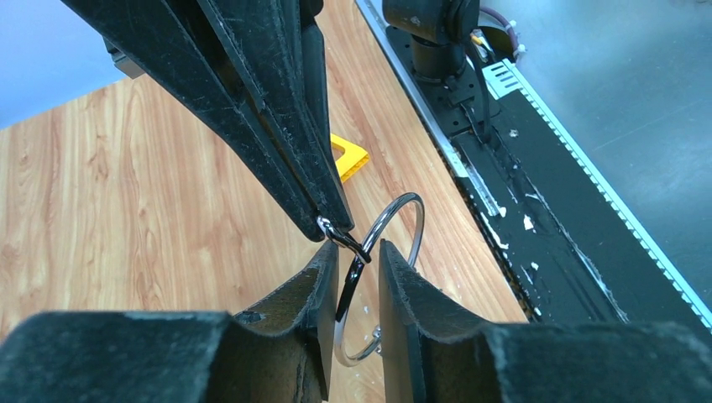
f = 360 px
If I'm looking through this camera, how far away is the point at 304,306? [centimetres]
8.2 centimetres
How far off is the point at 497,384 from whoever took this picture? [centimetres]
3.1 centimetres
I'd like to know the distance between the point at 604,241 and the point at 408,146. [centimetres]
22.2 centimetres
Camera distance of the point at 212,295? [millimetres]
398 millimetres
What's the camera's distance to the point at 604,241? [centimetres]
34.3 centimetres
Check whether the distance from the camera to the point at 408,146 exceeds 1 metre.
no
